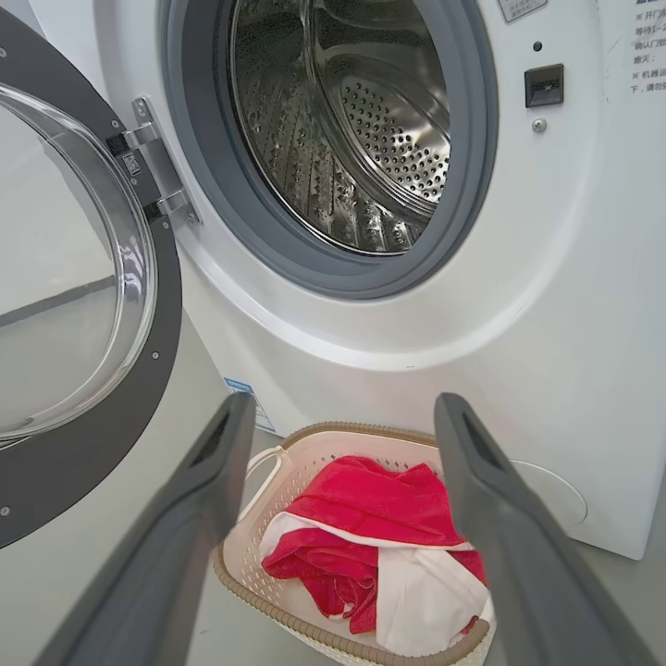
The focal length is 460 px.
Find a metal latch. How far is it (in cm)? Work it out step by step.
Position in the image: (142, 151)
Edges: (129, 177), (172, 158)
Apparent span = √((172 - 129)² + (177 - 158)²) = 47 px
True span ≈ 5.2 cm
Depth = focal length × true span / apparent span = 460 × 5.2 / 47 = 50.9 cm
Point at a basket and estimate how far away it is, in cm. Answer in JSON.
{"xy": [319, 442], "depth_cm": 57.4}
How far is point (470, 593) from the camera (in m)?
0.423
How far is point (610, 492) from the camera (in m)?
0.412
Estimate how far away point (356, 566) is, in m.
0.463
